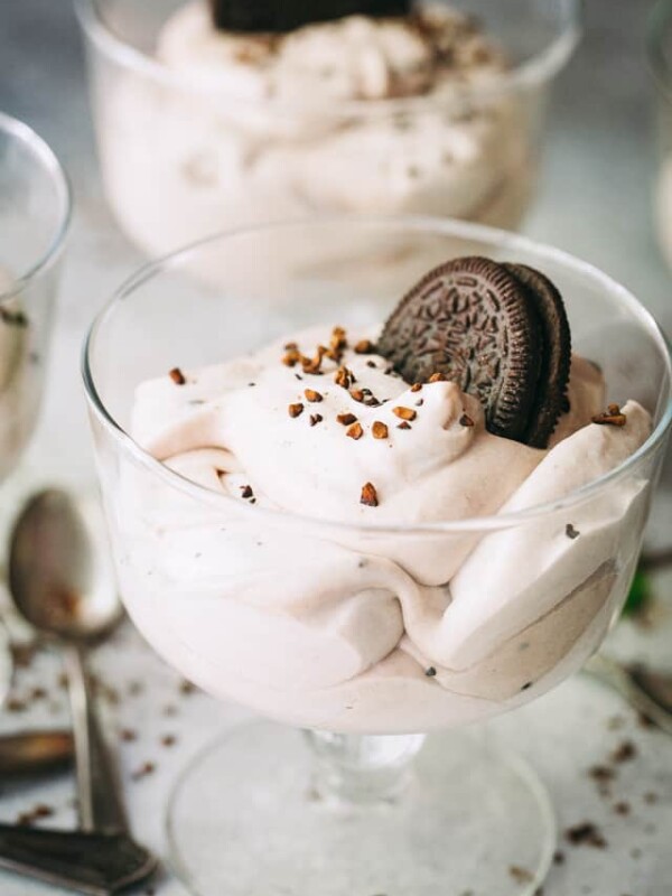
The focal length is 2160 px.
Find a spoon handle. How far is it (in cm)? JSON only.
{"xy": [92, 755], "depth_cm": 54.3}
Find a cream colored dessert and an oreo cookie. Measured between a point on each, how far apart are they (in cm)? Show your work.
Cream colored dessert: pixel (356, 576), depth ~ 43.0 cm
Oreo cookie: pixel (487, 342), depth ~ 47.3 cm
Gap across the image ~ 5.7 cm
Depth gap = 47.3 - 43.0 = 4.3 cm
Distance = sqrt(gap across the image**2 + depth gap**2) = sqrt(5.7**2 + 4.3**2) = 7.1 cm
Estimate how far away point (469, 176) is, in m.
0.609
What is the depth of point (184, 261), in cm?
51.9
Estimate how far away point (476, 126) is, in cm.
60.9
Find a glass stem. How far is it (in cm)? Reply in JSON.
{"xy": [363, 765], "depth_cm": 53.4}
